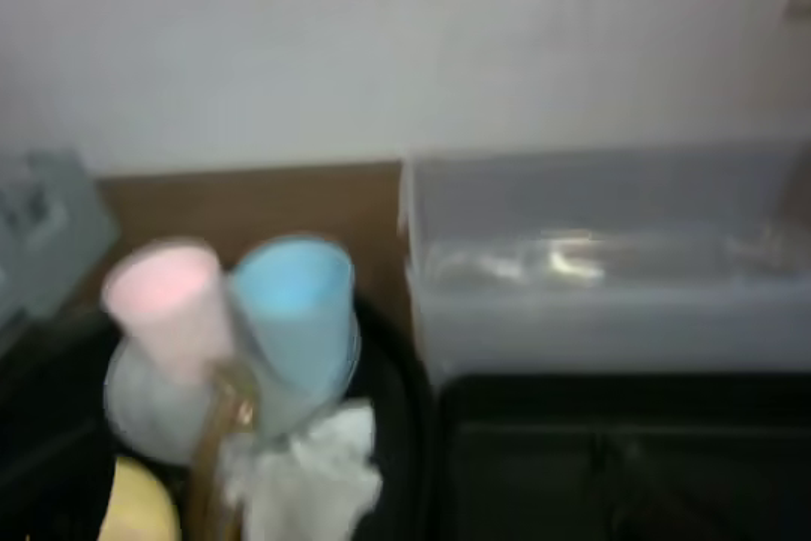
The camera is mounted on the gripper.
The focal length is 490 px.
Operator: Is the horizontal gap from the pink cup located at (162, 292) to the left edge bigger than half the image width?
Robot: No
Operator: If the light-blue cup located at (293, 280) and the pink cup located at (162, 292) were packed into a tray keeping their left-to-right order from the photo, which end would the pink cup located at (162, 292) go in, left or right?
Robot: Left
